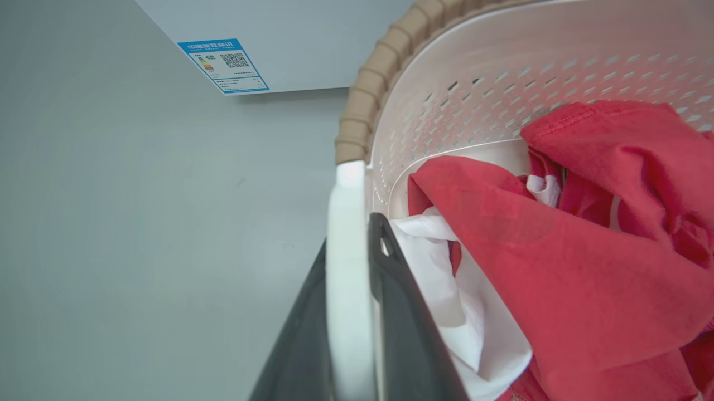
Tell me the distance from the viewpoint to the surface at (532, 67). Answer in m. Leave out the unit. 0.139
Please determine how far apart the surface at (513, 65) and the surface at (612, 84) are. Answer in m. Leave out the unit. 0.071
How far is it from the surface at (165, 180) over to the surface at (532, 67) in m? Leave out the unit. 0.446
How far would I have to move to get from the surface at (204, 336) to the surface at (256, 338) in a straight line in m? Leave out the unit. 0.071
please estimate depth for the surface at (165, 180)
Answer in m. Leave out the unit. 0.386
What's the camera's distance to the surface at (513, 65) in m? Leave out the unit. 0.137
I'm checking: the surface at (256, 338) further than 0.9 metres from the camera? No.
